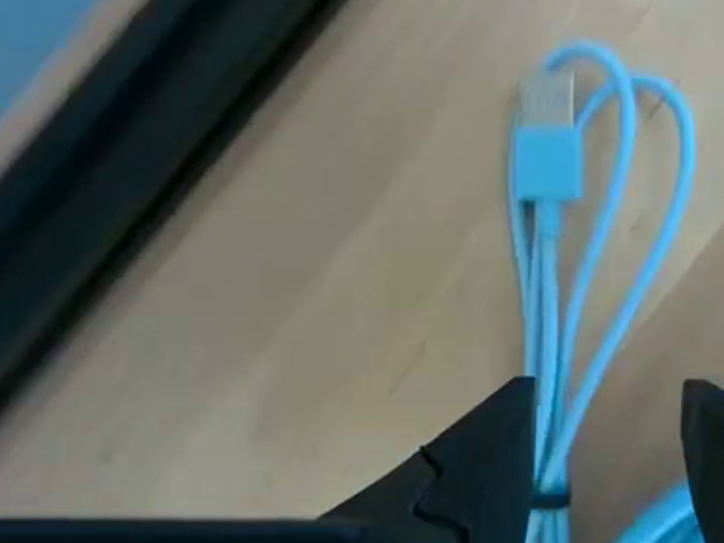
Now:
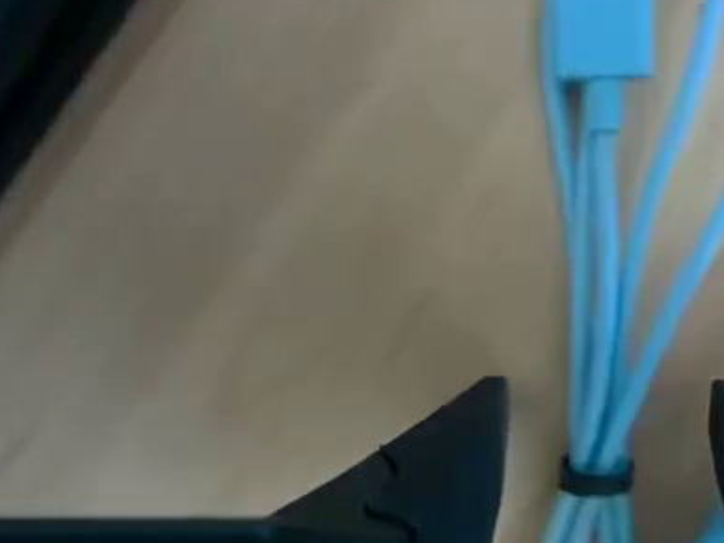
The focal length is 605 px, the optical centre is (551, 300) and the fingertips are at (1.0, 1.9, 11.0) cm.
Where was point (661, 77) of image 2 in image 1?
[589, 199]
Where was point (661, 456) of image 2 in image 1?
[588, 478]
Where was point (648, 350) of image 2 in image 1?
[581, 392]
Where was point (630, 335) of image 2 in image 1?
[567, 380]
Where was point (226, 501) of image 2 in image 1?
[258, 506]
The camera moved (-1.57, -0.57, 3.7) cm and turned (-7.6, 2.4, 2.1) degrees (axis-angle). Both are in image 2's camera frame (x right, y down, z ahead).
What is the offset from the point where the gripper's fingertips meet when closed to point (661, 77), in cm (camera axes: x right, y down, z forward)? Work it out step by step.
Match in image 1: (589, 199)
Lens distortion: small
With the camera's turn undone = (589, 199) rotated by (7.6, -2.4, -2.1) degrees = (559, 113)
Shift in x = 559 - 661 = -102 px
Pixels from centre = 559 - 551 = 8 px
Depth = (focal length × move right - pixels from centre × move ahead) / shift = (605 × (-1.57) - 8 × 3.7) / (-102) = (-949.85 - 29.6) / (-102) = -979.45 / (-102) = 9.6 cm
Right of the camera = (x - centre x) × depth / focal length = (661 - 551) × 9.6 / 605 = 1.7 cm
Down from the camera = (y - centre y) × depth / focal length = (77 - 300) × 9.6 / 605 = -3.5 cm
Offset = (right, down, depth) - fingertips = (1.7, -3.5, 9.6) - (1.0, 1.9, 11.0) = (0.7, -5.4, -1.4) cm
If I closed now, would that point be between the fingertips? no
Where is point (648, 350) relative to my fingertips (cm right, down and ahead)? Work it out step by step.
Match in image 1: (581, 392)
Lens distortion: small
With the camera's turn undone = (581, 392) rotated by (7.6, -2.4, -2.1) degrees = (557, 310)
Shift in x = 557 - 648 = -91 px
Pixels from centre = 557 - 551 = 6 px
Depth = (focal length × move right - pixels from centre × move ahead) / shift = (605 × (-1.57) - 6 × 3.7) / (-91) = (-949.85 - 22.2) / (-91) = -972.05 / (-91) = 10.7 cm
Right of the camera = (x - centre x) × depth / focal length = (648 - 551) × 10.7 / 605 = 1.7 cm
Down from the camera = (y - centre y) × depth / focal length = (350 - 300) × 10.7 / 605 = 0.9 cm
Offset = (right, down, depth) - fingertips = (1.7, 0.9, 10.7) - (1.0, 1.9, 11.0) = (0.7, -1.0, -0.3) cm
If I closed now, would that point be between the fingertips? maybe
